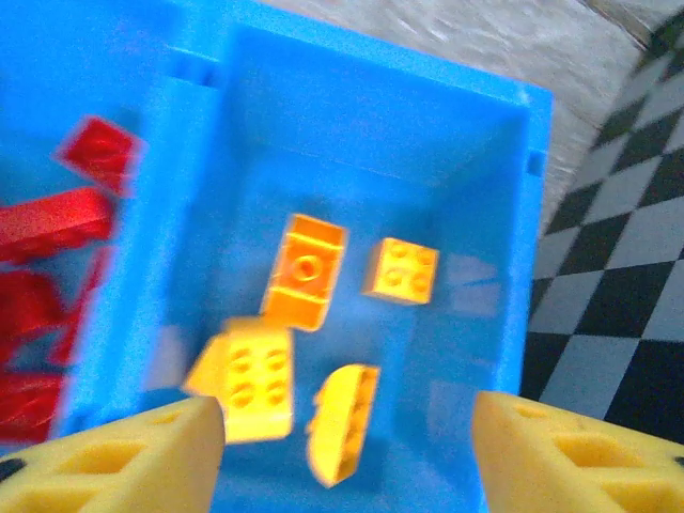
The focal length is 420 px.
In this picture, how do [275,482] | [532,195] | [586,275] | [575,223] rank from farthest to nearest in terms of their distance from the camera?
[575,223]
[275,482]
[586,275]
[532,195]

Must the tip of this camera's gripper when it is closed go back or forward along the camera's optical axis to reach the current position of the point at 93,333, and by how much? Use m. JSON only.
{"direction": "forward", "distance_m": 0.047}

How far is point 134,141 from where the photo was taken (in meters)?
0.236

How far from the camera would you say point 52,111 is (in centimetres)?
25.0

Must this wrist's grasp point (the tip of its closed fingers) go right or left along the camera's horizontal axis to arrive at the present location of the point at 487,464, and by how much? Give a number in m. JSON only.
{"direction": "right", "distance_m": 0.029}

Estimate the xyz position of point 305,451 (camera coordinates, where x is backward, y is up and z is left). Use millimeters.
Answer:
(-251, -118, 23)

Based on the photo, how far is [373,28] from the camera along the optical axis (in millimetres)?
303

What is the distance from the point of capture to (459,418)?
18.7cm

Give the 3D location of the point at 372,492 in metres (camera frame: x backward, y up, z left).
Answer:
(-0.254, -0.144, -0.018)

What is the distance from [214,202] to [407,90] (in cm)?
10.4

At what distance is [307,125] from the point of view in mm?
237

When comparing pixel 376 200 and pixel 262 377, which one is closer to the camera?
pixel 262 377

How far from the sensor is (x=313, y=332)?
26.1 centimetres

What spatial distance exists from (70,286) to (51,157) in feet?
0.258

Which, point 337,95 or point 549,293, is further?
point 549,293

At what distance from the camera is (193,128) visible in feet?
0.514

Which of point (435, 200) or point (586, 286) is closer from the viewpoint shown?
point (586, 286)

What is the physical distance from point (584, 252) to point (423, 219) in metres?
0.098

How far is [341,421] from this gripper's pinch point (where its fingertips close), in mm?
143

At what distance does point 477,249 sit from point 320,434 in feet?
0.423

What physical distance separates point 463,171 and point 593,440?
194 mm

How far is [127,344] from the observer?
142 millimetres

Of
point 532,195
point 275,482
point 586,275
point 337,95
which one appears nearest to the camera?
point 532,195

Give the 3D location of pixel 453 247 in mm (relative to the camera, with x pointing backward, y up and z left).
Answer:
(-237, 5, -63)

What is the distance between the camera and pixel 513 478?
7.3 cm

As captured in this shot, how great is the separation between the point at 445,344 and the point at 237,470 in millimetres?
142

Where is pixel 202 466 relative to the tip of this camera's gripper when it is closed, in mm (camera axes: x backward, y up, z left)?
(11, -6, 29)
